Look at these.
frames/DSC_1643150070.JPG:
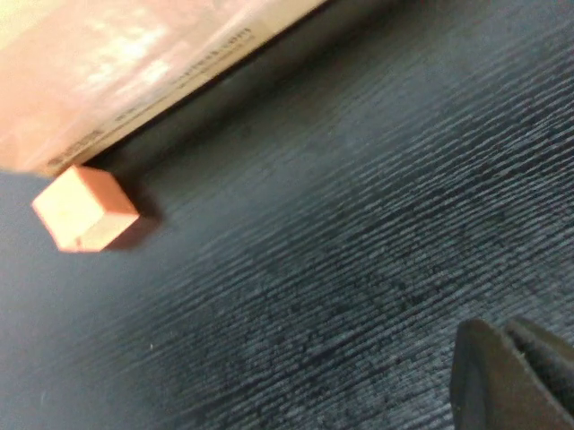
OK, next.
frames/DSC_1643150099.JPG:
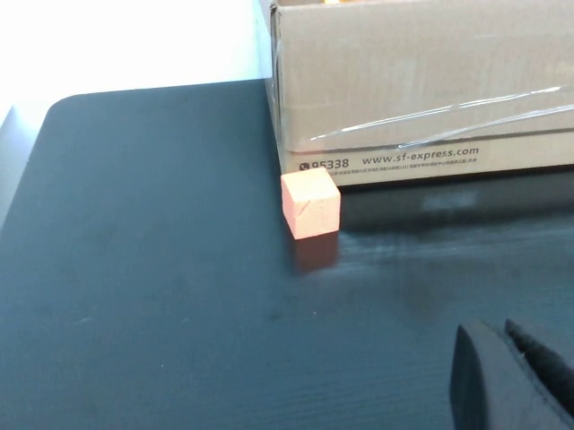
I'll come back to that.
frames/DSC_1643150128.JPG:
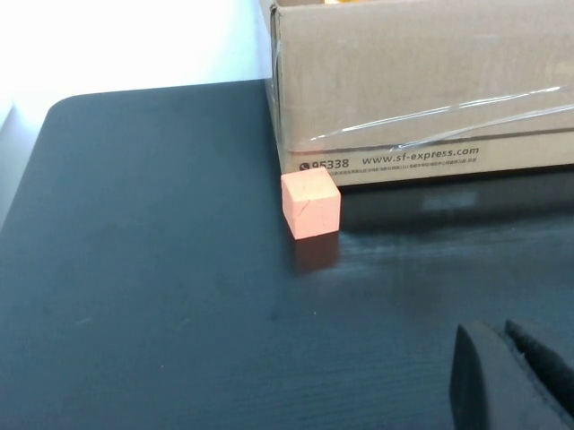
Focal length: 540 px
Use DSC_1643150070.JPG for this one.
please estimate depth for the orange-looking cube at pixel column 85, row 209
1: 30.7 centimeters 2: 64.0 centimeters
1
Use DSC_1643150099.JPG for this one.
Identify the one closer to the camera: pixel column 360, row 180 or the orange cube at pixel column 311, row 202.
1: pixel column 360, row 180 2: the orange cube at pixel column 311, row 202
2
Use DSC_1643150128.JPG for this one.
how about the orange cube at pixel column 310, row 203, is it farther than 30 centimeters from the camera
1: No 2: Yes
2
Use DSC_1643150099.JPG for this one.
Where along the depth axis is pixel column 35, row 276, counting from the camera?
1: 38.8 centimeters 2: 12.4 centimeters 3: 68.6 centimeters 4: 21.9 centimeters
1
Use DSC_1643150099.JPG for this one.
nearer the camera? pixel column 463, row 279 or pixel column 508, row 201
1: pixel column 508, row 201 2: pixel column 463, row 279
2
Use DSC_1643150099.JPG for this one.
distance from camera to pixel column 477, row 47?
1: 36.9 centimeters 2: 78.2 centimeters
1
